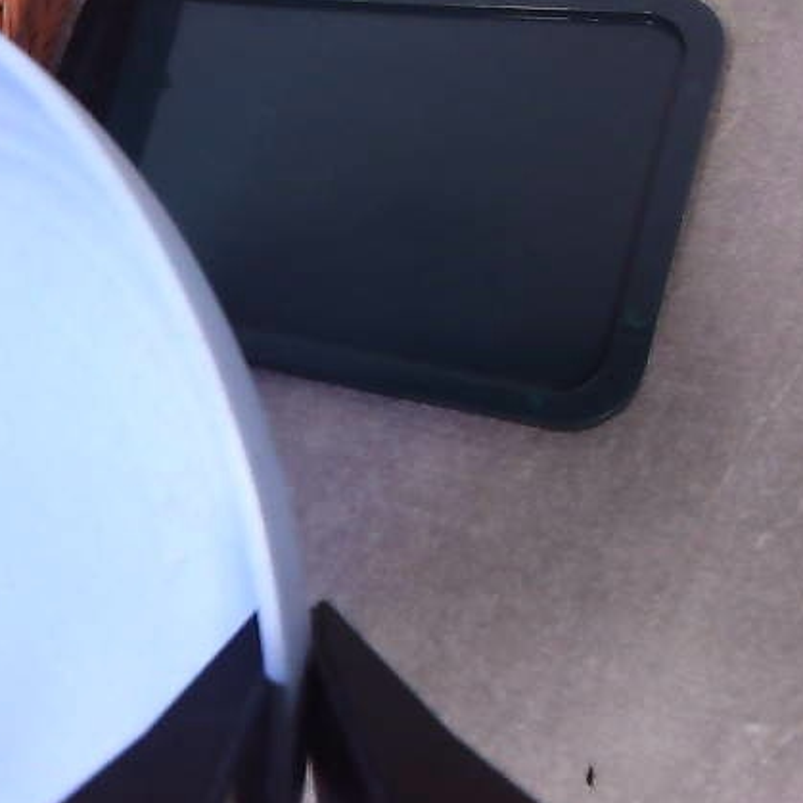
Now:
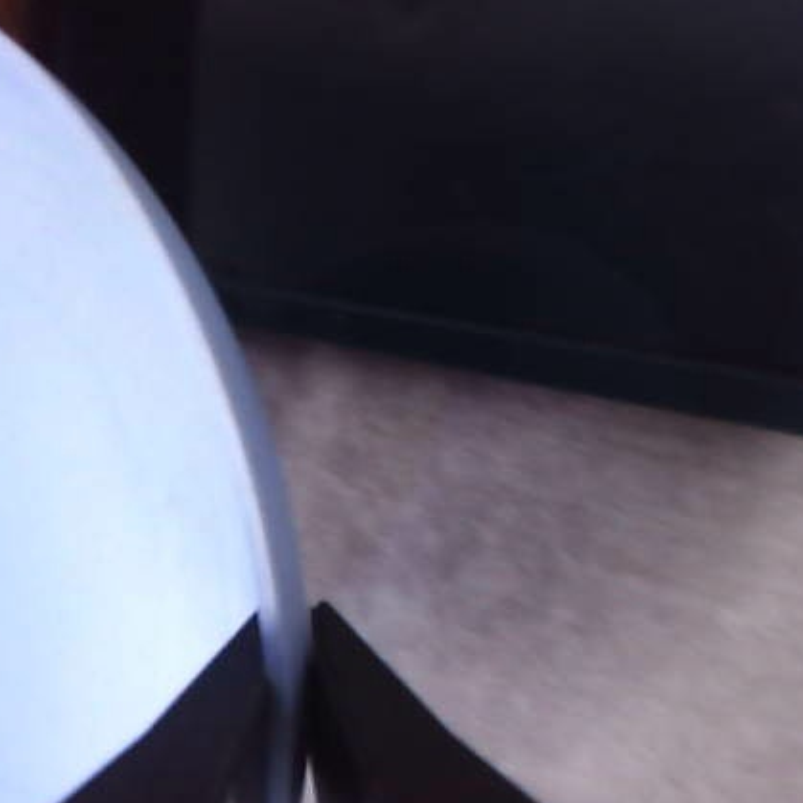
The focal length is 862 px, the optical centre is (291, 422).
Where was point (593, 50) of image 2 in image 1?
[421, 206]
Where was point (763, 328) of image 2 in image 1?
[504, 362]
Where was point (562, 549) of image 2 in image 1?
[380, 495]
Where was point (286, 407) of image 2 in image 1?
hidden
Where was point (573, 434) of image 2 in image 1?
[393, 423]
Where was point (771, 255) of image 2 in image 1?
[509, 324]
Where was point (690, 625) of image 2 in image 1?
[455, 539]
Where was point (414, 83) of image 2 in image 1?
[312, 207]
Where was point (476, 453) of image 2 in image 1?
[329, 435]
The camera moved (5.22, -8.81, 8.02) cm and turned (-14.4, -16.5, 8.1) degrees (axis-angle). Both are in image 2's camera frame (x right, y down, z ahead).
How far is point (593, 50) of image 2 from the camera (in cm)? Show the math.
Match in image 1: (421, 206)
Lens distortion: small
With the camera's turn undone = (421, 206) rotated by (14.4, 16.5, -8.1) degrees = (669, -120)
Shift in y = -120 - 50 = -170 px
Pixels from centre = -120 - 422 = -542 px
Depth = (focal length · move down - pixels from centre · move ahead) / shift = (862 · (-8.81) - (-542) · 8.02) / (-170) = (-7594.22 - (-4346.84)) / (-170) = -3247.38 / (-170) = 19.1 cm
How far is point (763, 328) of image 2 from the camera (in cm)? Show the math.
Match in image 1: (504, 362)
Lens distortion: small
With the camera's turn undone = (504, 362) rotated by (14.4, 16.5, -8.1) degrees = (789, 56)
Shift in y = 56 - 328 = -272 px
Pixels from centre = 56 - 422 = -366 px
Depth = (focal length · move down - pixels from centre · move ahead) / shift = (862 · (-8.81) - (-366) · 8.02) / (-272) = (-7594.22 - (-2935.32)) / (-272) = -4658.9 / (-272) = 17.1 cm
